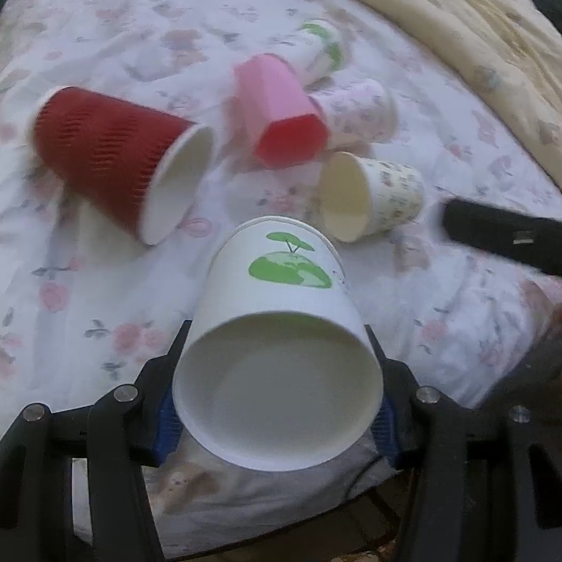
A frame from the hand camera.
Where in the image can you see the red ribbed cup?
column 114, row 161

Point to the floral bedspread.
column 103, row 39

